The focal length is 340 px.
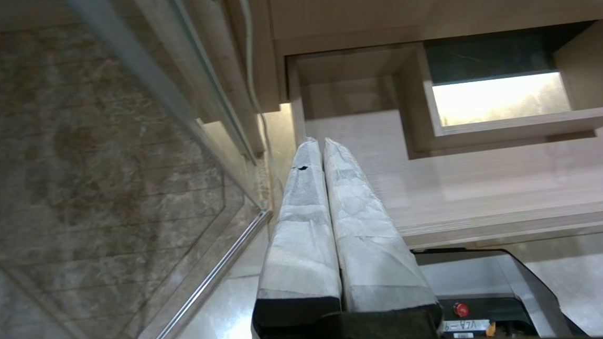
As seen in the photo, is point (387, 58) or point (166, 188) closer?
point (387, 58)

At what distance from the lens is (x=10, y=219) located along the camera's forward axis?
3.196ft

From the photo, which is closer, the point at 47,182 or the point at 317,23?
the point at 317,23

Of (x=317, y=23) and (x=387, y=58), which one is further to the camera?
(x=387, y=58)

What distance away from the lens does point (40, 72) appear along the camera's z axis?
43.41 inches

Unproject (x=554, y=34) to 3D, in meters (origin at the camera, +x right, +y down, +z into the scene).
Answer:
(0.621, -0.332, 0.857)

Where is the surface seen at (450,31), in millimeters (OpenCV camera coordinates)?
(270, -250, 627)

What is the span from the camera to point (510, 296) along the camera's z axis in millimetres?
730

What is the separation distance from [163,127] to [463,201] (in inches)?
33.64

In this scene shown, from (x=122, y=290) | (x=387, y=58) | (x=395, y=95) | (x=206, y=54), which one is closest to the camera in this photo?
(x=206, y=54)

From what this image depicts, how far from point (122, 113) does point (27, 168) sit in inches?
12.96

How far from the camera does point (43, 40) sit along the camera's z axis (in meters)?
1.132

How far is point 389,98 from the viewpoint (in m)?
0.806

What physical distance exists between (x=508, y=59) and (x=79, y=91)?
1.264 m

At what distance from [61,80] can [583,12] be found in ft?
4.510

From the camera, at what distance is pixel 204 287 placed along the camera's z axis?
913 millimetres

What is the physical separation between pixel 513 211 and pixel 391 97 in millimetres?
366

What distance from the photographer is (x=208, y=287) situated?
92.2 centimetres

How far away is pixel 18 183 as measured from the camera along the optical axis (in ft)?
3.294

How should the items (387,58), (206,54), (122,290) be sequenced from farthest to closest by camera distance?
(122,290) > (387,58) > (206,54)

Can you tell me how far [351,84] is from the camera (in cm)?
81.0

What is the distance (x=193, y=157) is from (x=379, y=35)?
65.3 cm

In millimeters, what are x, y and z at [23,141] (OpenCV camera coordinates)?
(-876, -89, 1040)
